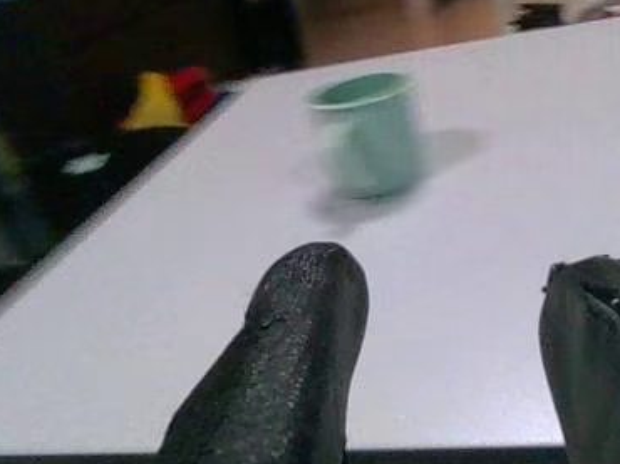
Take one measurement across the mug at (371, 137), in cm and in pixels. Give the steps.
Actual size ≈ 6.9 cm
Opposite edges: (327, 146), (417, 128)
Size in the image = √((417 − 327)² + (146 − 128)²) = 92 px
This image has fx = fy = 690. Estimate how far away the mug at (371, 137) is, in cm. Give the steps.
Distance from the camera = focal length × actual size ÷ size in the image = 690 × 6.9 ÷ 92 = 51.8 cm
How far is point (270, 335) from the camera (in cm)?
7.1
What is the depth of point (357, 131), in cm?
48.5
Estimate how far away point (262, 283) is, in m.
0.091
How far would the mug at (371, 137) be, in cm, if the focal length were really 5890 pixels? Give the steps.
Distance from the camera = focal length × actual size ÷ size in the image = 5890 × 6.9 ÷ 92 = 441.8 cm
